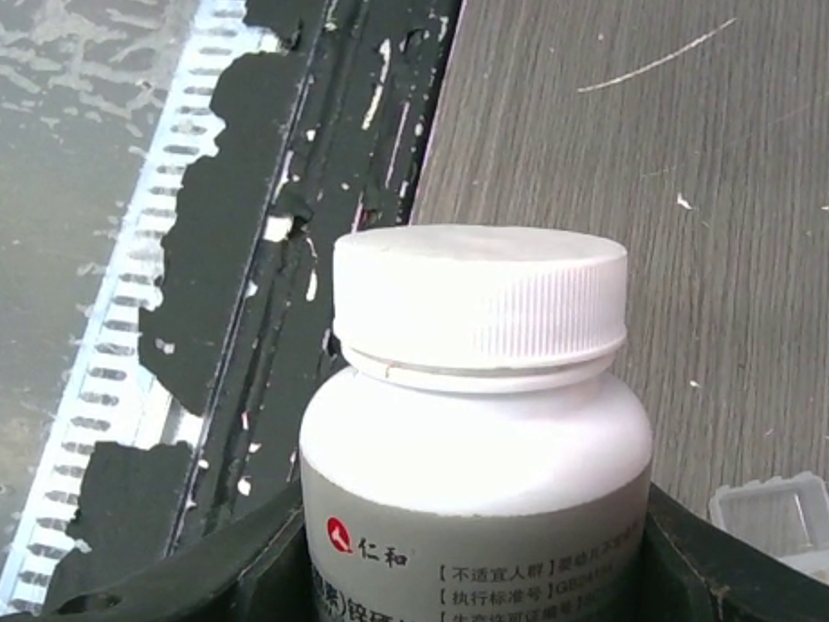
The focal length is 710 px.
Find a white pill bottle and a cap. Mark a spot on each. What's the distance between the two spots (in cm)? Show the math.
White pill bottle: at (478, 449), depth ≈ 8.2 cm
Cap: at (429, 296), depth ≈ 8.0 cm
Gap across the image ≈ 1.8 cm
Depth gap = 8.2 - 8.0 = 0.2 cm
Straight-line distance = sqrt(gap across the image^2 + depth gap^2) = sqrt(1.8^2 + 0.2^2) = 1.8 cm
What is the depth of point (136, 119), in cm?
33.4
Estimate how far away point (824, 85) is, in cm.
30.6
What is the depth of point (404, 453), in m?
0.083
